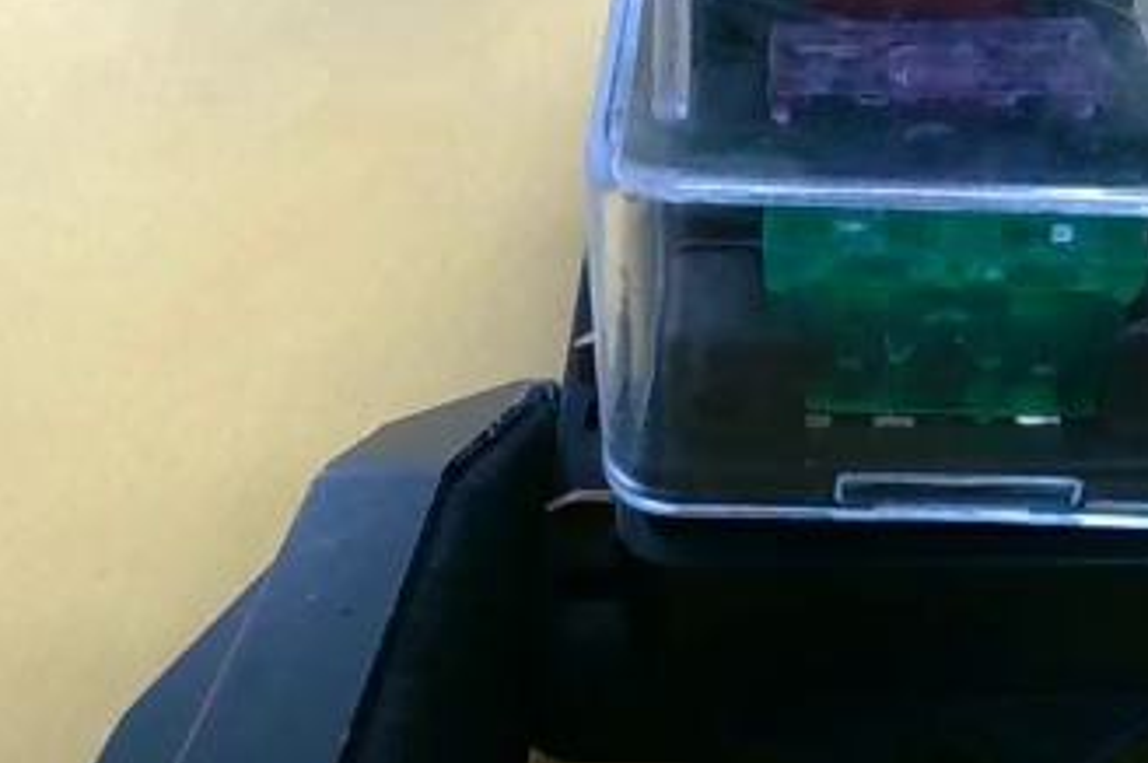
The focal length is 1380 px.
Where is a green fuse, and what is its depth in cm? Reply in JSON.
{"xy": [943, 313], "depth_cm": 7.0}
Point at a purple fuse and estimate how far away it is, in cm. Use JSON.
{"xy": [992, 68], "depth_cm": 7.5}
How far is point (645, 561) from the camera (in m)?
0.075
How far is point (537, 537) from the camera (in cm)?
8.4
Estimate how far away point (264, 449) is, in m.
0.115
